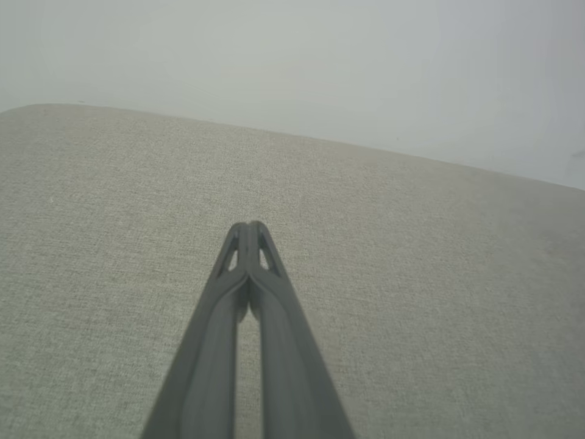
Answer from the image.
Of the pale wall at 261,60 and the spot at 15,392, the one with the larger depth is the pale wall at 261,60.
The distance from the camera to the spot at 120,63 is 54.2 cm.
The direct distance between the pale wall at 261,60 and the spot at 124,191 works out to 41.4 cm.
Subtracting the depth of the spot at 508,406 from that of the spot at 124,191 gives 6.1 cm.
